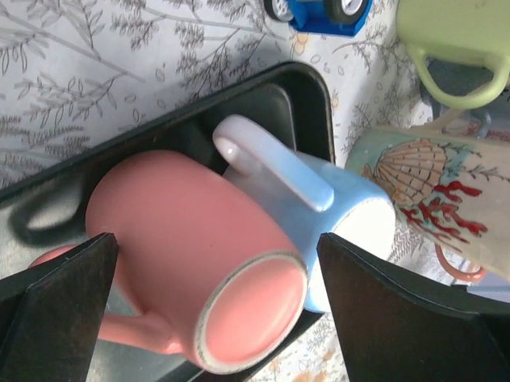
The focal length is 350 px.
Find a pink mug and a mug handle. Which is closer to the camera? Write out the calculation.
Pink mug: at (211, 276), depth ~ 12.6 cm
Mug handle: at (497, 63), depth ~ 22.9 cm
Compare the depths: 12.6 < 22.9
Closer to the camera: pink mug
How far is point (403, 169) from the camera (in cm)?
26.6
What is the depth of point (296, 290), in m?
0.149
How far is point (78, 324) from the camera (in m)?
0.108
